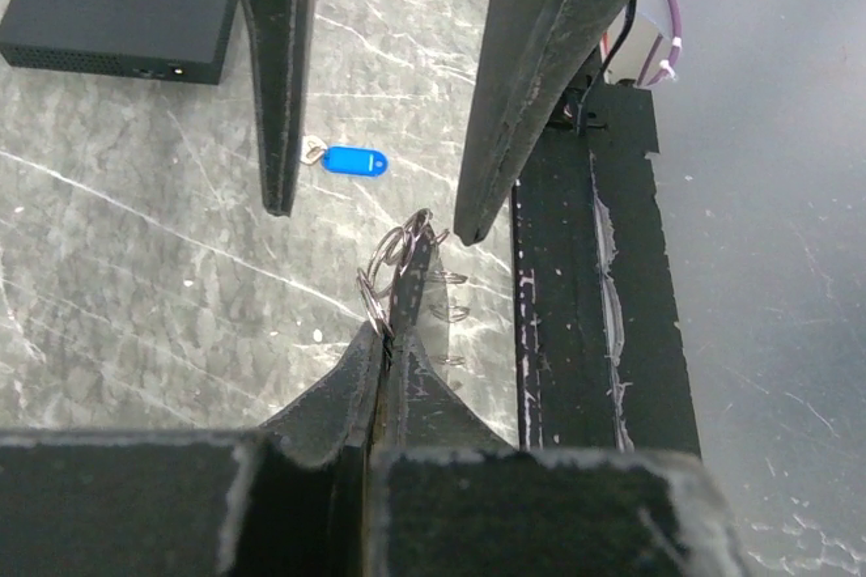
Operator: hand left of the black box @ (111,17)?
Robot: No.
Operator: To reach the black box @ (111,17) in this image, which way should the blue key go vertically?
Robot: up
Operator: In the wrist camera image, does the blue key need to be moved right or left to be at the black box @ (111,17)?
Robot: left
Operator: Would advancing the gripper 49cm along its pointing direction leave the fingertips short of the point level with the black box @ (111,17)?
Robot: No.
